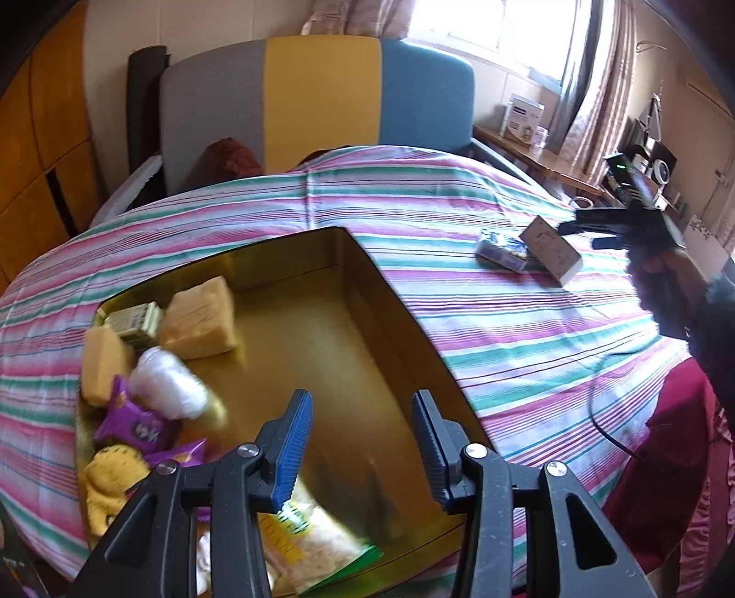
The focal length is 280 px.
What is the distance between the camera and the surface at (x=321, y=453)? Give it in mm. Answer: 188 millimetres, roughly.
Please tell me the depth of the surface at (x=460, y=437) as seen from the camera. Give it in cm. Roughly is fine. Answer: It's about 8 centimetres away.
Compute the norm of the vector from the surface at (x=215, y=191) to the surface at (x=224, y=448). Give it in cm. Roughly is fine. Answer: It comes to 42 centimetres.
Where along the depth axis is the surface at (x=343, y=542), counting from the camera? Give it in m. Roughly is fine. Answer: The camera is 0.13 metres from the surface at (x=343, y=542).
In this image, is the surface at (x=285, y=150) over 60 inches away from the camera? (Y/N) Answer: N
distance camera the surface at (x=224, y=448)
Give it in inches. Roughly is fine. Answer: It's roughly 7 inches from the lens.
